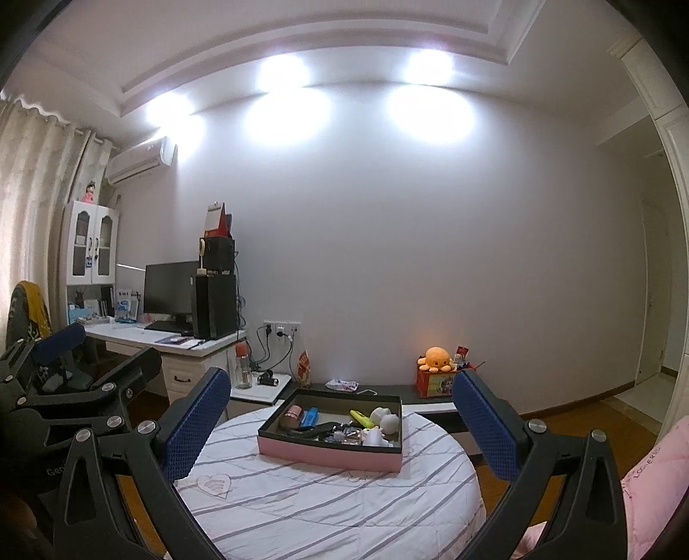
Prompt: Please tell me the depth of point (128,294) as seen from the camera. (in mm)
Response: 1733

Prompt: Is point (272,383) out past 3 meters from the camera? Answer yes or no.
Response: no

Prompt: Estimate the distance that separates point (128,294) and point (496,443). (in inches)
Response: 97.8

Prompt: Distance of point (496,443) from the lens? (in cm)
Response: 7.6

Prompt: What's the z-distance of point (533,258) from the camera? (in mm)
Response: 1452

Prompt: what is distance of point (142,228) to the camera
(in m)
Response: 1.723

